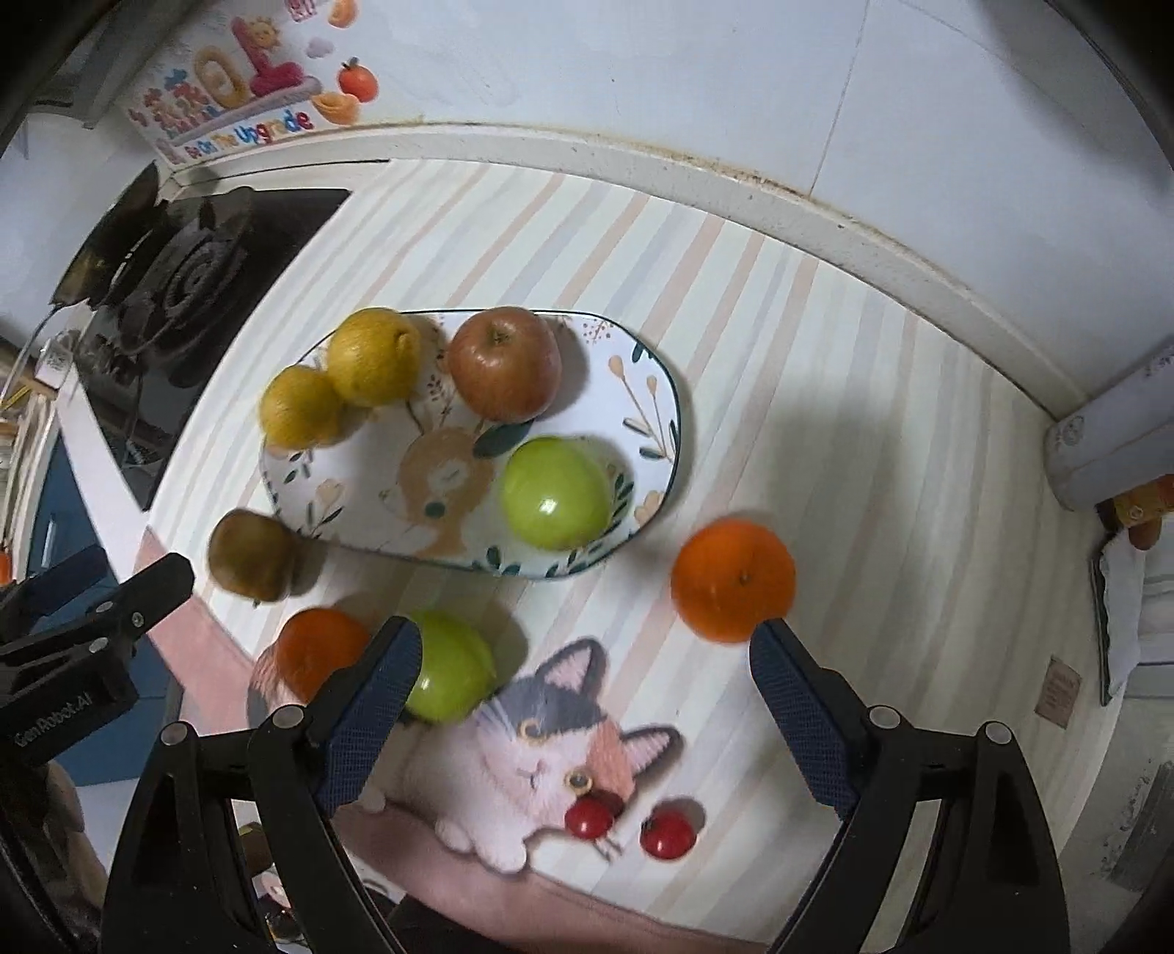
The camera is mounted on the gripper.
more remote of the orange at (735, 571) and the patterned plate:
the patterned plate
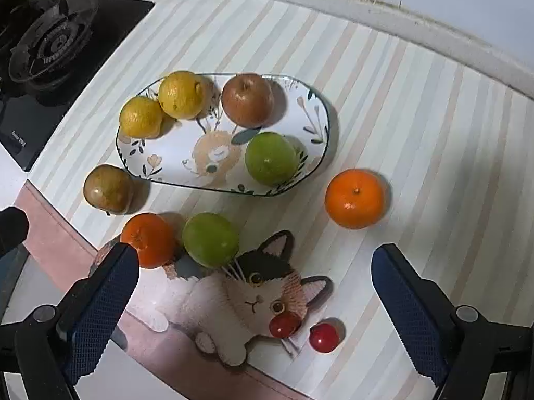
more remote of the orange at (355, 196) and the brownish fruit at (245, 95):
the brownish fruit
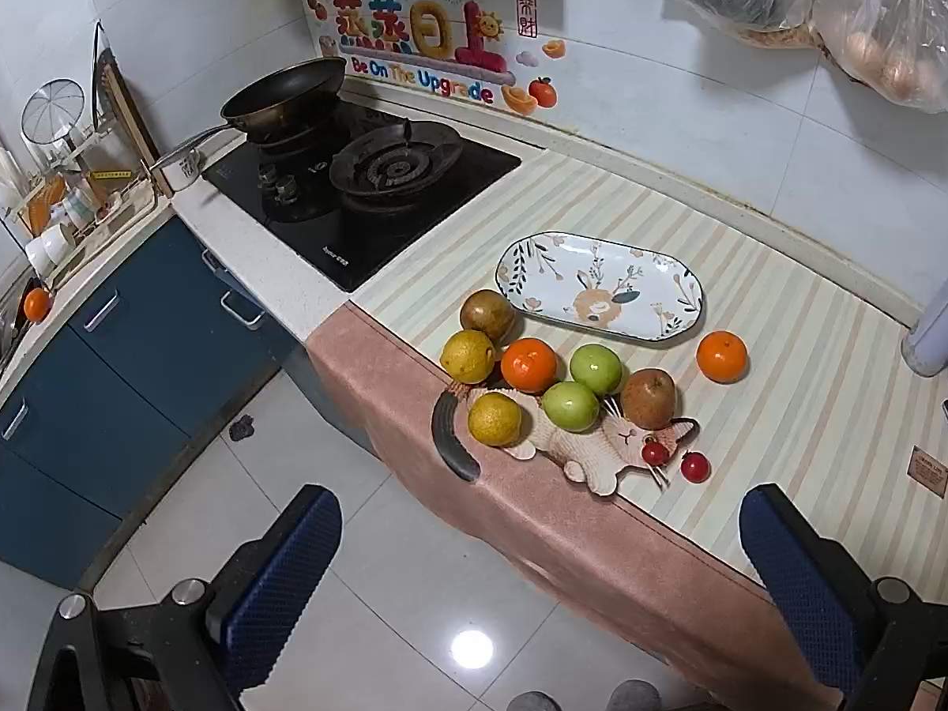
more remote of the oval floral plate and the orange at (528, 363):
the oval floral plate
